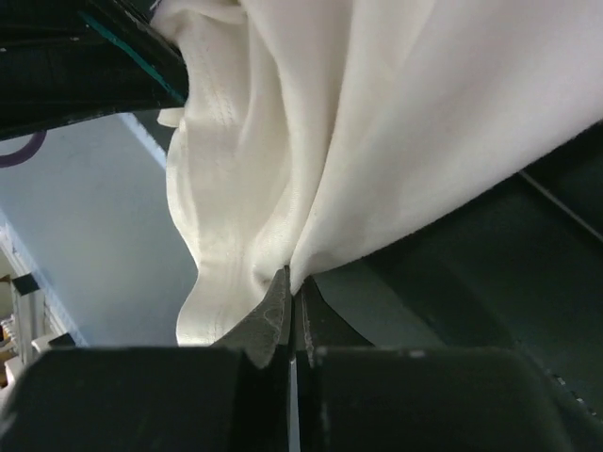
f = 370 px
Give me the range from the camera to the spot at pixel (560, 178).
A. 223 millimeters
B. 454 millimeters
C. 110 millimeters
C.
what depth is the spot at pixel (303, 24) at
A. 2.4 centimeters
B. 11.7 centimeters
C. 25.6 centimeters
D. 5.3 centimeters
B.
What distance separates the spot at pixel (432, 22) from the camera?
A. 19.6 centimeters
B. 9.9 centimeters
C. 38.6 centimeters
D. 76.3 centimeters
B.
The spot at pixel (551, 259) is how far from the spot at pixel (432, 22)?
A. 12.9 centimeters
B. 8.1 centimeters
B.
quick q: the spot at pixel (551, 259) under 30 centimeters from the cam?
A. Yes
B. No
A.
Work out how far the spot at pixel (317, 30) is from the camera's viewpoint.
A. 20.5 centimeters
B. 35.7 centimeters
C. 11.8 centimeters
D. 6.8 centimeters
C.
